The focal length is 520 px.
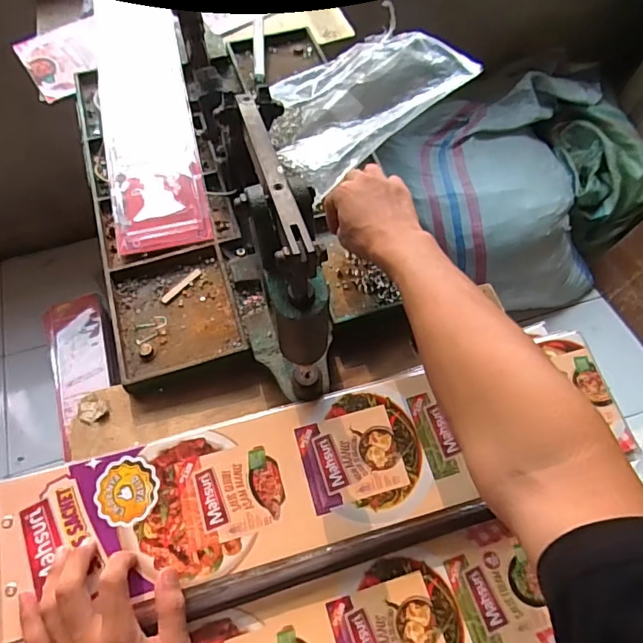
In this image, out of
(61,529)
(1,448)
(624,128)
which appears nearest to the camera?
(61,529)

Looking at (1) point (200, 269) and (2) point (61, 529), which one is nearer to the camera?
(2) point (61, 529)

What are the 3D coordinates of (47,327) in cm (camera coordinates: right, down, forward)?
(-70.0, 1.4, 132.7)

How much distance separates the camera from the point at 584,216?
1468 millimetres

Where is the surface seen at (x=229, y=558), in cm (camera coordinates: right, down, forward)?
(-7.9, 20.3, 44.4)

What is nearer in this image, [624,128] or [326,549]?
[326,549]

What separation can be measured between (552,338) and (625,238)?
1.063 metres

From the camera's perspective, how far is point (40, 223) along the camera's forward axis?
1517 mm

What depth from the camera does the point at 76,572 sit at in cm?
39.9

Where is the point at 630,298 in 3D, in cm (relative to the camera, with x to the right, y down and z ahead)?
(83.2, -6.3, 139.6)

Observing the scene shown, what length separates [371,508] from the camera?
466mm

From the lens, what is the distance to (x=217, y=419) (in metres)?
0.537

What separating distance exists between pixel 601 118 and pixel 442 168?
491 millimetres

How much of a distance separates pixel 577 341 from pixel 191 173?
0.489 m

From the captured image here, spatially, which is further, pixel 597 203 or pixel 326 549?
pixel 597 203

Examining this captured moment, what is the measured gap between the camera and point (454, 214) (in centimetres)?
124.9

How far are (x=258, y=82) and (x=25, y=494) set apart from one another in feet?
2.020

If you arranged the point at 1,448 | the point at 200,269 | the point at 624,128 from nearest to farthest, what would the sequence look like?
the point at 200,269
the point at 1,448
the point at 624,128

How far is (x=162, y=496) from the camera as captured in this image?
46.1cm

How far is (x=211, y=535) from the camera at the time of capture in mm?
450

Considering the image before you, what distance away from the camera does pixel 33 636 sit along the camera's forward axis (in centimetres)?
40.0

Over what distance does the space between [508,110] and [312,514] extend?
1299mm

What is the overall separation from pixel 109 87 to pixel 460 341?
64.0 centimetres
